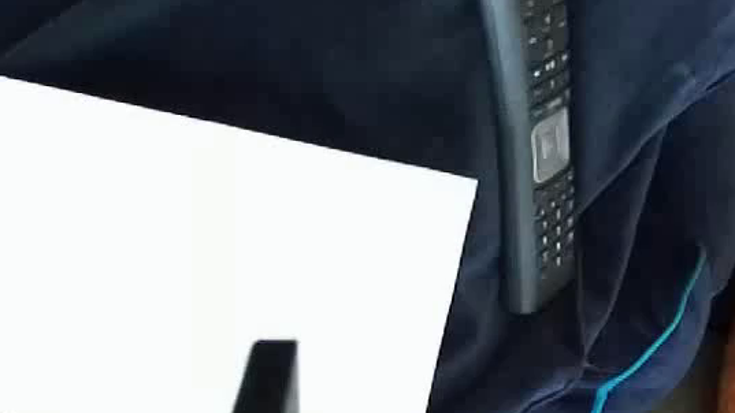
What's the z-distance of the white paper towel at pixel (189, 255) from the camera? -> approx. 504mm
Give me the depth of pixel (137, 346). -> approx. 513mm
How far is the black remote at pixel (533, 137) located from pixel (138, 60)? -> approx. 203mm
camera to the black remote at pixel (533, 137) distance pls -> approx. 513mm
